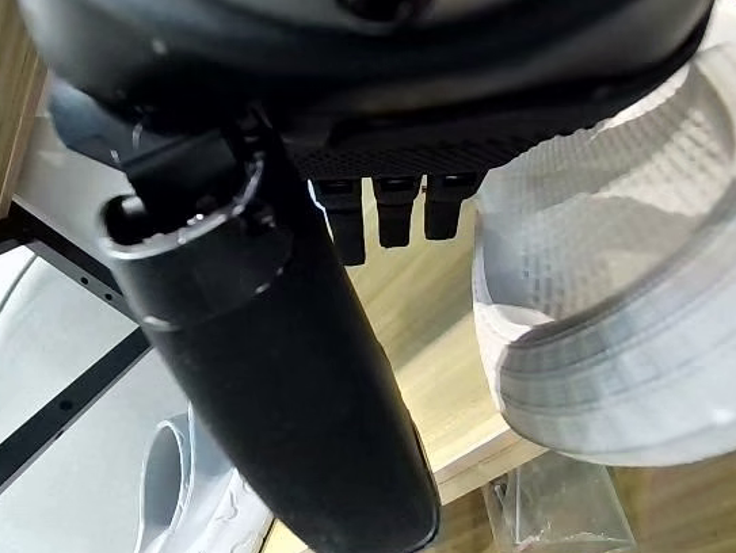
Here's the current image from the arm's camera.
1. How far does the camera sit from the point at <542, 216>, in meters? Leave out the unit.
0.129
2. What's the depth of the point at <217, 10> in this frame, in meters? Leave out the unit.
0.040
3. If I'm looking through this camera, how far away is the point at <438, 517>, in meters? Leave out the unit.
0.094
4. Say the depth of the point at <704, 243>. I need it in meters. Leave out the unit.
0.087
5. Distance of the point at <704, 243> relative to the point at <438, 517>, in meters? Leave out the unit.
0.081
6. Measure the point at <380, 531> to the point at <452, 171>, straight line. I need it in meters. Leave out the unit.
0.073
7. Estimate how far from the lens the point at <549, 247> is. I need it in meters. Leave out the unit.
0.122
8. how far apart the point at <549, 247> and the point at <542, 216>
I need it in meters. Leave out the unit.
0.012
